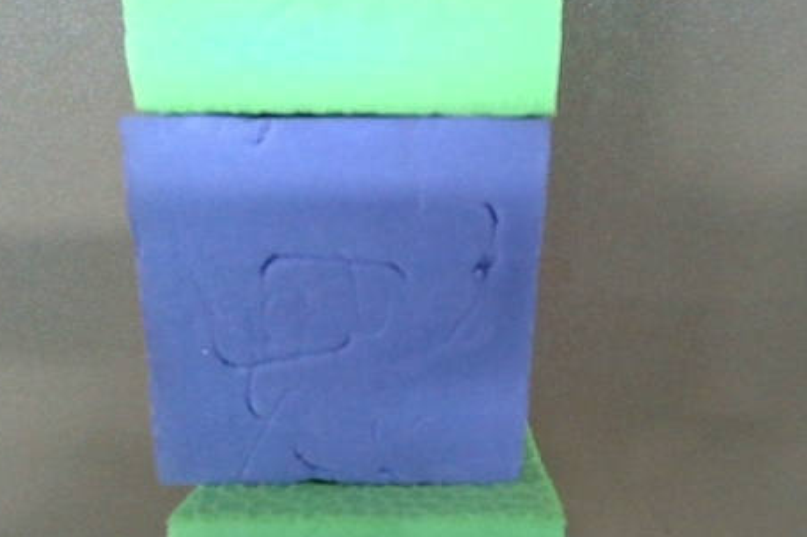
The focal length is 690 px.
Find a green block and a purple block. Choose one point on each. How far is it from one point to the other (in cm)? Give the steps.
Green block: pixel (282, 9), depth ≈ 8.9 cm
Purple block: pixel (339, 266), depth ≈ 9.8 cm
Difference across the image ≈ 3.3 cm
Depth difference = 9.8 − 8.9 = 0.9 cm
Straight-line distance = √(difference across the image² + depth difference²) = √(3.3² + 0.9²) = 3.4 cm
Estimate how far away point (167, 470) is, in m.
0.11
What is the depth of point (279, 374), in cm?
10.3
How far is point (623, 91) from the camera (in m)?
0.15
